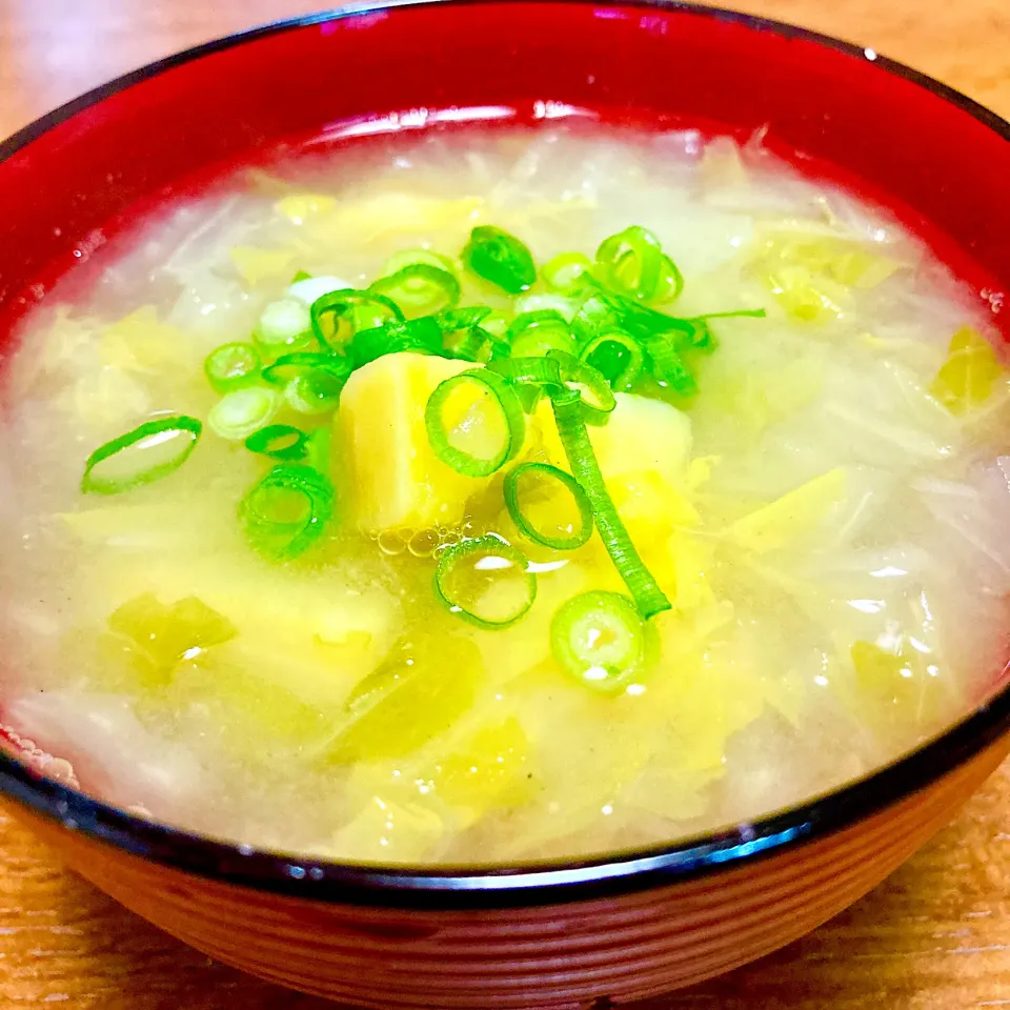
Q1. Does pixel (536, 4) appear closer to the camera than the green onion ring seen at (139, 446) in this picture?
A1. No.

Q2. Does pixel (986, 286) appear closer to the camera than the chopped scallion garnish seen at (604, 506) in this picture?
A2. No.

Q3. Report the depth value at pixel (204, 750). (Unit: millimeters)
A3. Close to 145mm.

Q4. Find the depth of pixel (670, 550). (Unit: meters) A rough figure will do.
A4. Pixel (670, 550) sits about 0.16m away.

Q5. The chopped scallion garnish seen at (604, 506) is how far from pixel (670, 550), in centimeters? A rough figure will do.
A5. Around 1cm.

